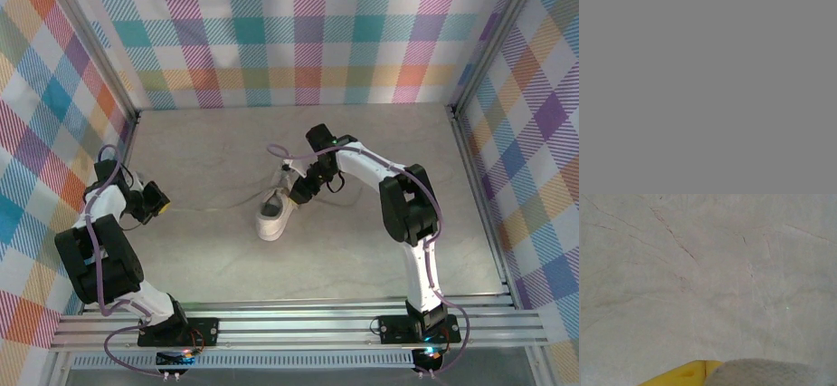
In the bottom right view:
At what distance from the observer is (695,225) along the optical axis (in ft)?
0.495

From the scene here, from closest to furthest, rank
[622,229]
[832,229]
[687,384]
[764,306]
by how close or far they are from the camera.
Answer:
1. [687,384]
2. [622,229]
3. [764,306]
4. [832,229]

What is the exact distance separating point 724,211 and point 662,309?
7.2 cm

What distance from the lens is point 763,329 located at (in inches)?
8.27

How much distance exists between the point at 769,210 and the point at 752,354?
0.371ft

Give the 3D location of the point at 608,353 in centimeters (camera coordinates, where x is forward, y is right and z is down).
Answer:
(14.4, -5.6, 3.6)

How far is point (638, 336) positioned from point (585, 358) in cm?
3.0

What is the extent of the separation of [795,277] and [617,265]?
0.476ft

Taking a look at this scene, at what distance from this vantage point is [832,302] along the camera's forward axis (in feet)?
0.835

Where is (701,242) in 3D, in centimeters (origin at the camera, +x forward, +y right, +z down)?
(15.6, -0.5, -2.9)

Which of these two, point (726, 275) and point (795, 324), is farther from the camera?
point (795, 324)

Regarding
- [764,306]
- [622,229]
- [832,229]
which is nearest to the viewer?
[622,229]

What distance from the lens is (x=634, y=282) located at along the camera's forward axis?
0.141 metres

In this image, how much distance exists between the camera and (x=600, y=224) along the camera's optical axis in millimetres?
123

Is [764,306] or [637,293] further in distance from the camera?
[764,306]

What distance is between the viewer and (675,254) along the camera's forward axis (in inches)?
5.87

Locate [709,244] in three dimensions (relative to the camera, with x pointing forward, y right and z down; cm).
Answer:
(16.0, 0.0, -2.9)

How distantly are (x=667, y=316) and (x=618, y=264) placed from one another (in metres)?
0.044

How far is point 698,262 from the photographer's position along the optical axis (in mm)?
159

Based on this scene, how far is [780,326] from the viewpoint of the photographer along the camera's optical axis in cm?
22.1

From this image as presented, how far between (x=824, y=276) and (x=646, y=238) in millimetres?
172

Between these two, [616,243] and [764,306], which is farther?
[764,306]

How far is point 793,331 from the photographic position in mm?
233
